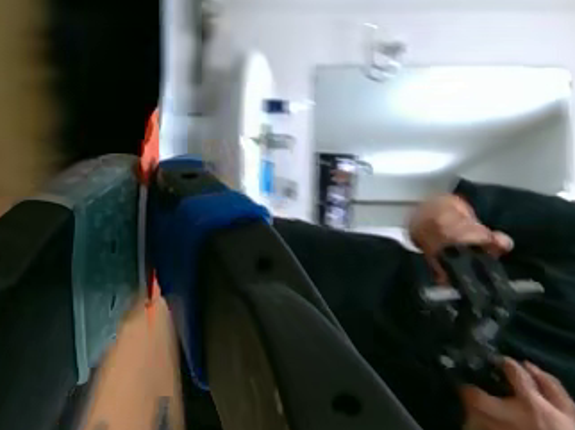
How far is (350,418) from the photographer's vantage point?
0.221ft

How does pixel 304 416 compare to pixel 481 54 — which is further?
pixel 481 54

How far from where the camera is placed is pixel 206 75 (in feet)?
8.676

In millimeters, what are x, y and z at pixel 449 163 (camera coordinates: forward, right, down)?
(3027, 674, -224)

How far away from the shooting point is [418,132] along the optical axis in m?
2.943

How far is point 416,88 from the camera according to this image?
2.641 m

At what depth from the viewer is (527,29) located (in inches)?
97.31

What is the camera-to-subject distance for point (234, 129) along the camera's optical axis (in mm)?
2294

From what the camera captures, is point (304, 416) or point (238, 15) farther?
point (238, 15)

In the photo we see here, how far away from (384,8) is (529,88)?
591mm

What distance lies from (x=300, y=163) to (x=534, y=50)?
0.898 metres

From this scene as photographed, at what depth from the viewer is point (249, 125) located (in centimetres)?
233.5

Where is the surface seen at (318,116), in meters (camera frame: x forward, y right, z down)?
(2.864, 0.123, -0.403)

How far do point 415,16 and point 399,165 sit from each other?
0.738 metres

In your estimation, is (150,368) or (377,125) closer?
(150,368)

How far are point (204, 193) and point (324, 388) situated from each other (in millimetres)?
45

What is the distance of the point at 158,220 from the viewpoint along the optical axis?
116 mm
